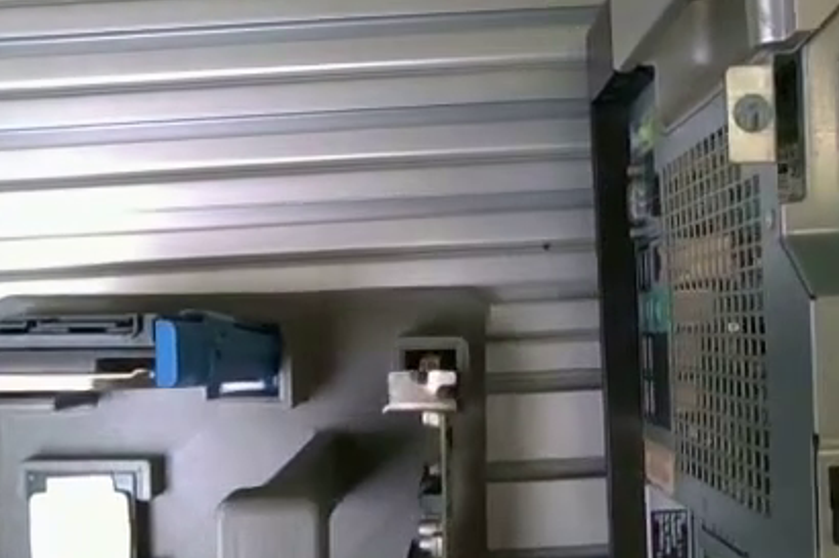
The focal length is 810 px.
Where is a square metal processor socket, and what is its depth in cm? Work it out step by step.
Position in the image: (82, 503)
Edge pixels: (30, 535), (141, 533)
Span in pixels = sqrt((141 - 30)^2 + (535 - 533)^2) = 111 px
Real span: about 4.6 cm
Depth = focal length * real span / span in pixels = 810 * 4.6 / 111 = 33.6 cm
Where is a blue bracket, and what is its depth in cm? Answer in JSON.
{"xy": [228, 356], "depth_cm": 23.5}
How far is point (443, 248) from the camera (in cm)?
35.6
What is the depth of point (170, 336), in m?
0.190
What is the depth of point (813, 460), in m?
0.190
